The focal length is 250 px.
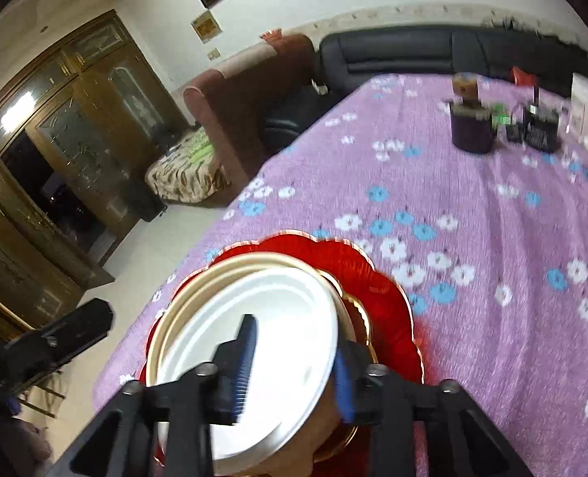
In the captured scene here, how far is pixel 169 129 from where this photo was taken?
267.9cm

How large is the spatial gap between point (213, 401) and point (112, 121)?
10.434 ft

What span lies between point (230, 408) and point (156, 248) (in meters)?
2.221

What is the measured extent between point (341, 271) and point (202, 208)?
205.1 cm

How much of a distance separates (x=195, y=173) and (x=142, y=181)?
127.0 cm

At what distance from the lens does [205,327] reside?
158 millimetres

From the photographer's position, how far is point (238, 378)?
0.242 feet

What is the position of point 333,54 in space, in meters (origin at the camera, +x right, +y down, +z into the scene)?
(0.236, -1.105, 1.190)

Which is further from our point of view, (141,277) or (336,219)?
(141,277)

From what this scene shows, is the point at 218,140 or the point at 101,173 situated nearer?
the point at 218,140

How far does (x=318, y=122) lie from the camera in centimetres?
41.2

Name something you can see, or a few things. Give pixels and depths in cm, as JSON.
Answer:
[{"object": "dark cylindrical containers", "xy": [473, 131], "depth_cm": 22.3}, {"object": "purple flowered tablecloth", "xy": [497, 239], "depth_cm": 16.4}]

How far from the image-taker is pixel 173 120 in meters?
2.687

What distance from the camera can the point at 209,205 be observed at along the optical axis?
2003 millimetres

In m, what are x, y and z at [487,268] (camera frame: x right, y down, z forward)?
(0.153, 0.021, 0.155)

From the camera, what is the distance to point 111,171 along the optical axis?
2233 mm

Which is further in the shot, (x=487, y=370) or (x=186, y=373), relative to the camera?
(x=487, y=370)

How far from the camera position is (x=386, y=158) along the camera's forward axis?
0.287m
